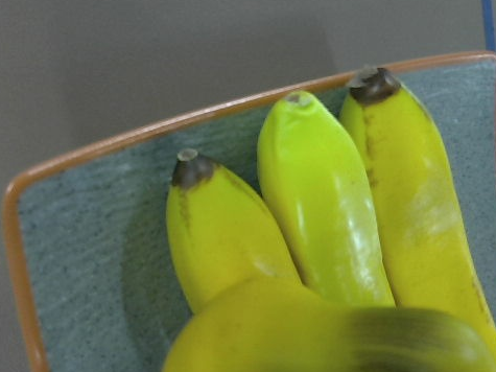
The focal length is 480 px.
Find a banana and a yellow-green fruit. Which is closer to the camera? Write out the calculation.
Banana: pixel (393, 130), depth ≈ 16.2 cm
Yellow-green fruit: pixel (267, 336), depth ≈ 11.2 cm
Depths: 11.2 < 16.2
Answer: yellow-green fruit
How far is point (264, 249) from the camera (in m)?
0.14
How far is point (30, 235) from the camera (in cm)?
12.4
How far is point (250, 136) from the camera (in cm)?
16.0
